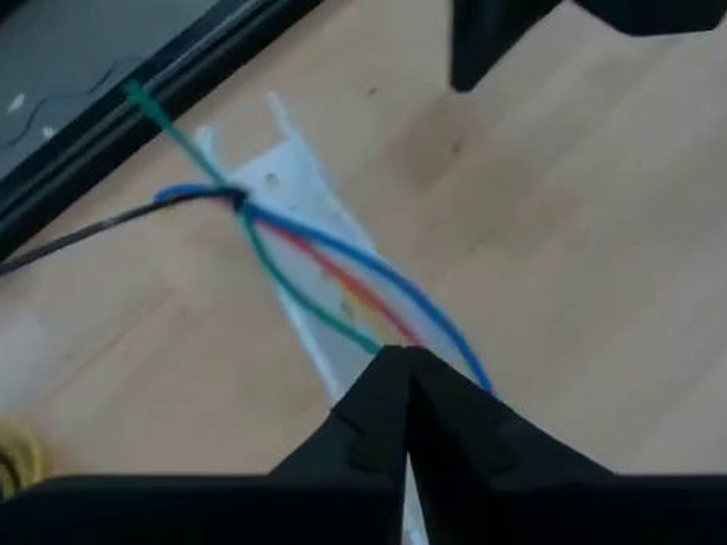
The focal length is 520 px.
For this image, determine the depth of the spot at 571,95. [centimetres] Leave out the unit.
32.1
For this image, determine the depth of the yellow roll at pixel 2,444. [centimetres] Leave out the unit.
27.3
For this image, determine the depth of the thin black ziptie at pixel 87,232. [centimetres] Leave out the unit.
32.9
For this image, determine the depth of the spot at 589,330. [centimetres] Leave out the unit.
26.6
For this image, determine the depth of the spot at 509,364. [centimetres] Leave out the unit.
26.4
